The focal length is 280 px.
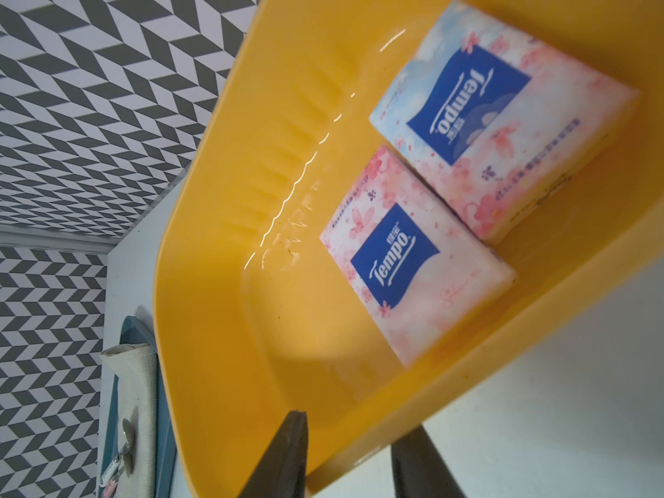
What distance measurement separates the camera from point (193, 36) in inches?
8.14

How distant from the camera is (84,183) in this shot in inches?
14.79

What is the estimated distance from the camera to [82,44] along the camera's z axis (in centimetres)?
20.2

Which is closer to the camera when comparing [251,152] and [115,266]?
[251,152]

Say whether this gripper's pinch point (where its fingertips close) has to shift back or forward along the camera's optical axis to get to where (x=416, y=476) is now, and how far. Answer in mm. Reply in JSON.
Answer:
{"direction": "back", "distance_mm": 31}

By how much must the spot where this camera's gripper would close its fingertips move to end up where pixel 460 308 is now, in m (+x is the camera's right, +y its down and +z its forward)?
(0.046, -0.033, 0.012)

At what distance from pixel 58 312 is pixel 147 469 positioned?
18.26 inches

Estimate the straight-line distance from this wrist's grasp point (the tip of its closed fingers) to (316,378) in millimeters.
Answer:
79

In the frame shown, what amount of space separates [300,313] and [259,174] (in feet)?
0.297

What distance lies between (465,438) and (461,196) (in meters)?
0.096

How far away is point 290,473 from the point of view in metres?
0.071

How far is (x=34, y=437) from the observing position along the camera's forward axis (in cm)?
51.1

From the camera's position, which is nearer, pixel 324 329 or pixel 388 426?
pixel 388 426

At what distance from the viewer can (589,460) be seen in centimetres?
9.6

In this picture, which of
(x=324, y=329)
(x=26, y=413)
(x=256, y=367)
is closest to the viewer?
(x=324, y=329)

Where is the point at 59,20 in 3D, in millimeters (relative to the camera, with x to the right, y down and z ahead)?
(-187, -145, 187)

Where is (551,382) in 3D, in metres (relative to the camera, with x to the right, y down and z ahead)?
(0.080, 0.046, 0.104)

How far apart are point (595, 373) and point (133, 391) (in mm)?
436

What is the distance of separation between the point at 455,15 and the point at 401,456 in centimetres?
15.5

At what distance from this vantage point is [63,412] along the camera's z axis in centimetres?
54.4

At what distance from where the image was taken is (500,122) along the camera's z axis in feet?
0.350

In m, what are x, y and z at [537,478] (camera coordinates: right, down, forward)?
(0.075, 0.079, 0.104)

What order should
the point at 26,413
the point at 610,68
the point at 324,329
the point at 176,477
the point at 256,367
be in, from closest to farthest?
the point at 610,68, the point at 324,329, the point at 256,367, the point at 176,477, the point at 26,413

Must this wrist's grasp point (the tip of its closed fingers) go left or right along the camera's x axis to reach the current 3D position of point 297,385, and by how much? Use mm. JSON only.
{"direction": "left", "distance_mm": 24}

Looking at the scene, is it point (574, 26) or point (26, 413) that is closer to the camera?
point (574, 26)

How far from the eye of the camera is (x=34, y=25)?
188mm

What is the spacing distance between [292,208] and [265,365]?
0.106m
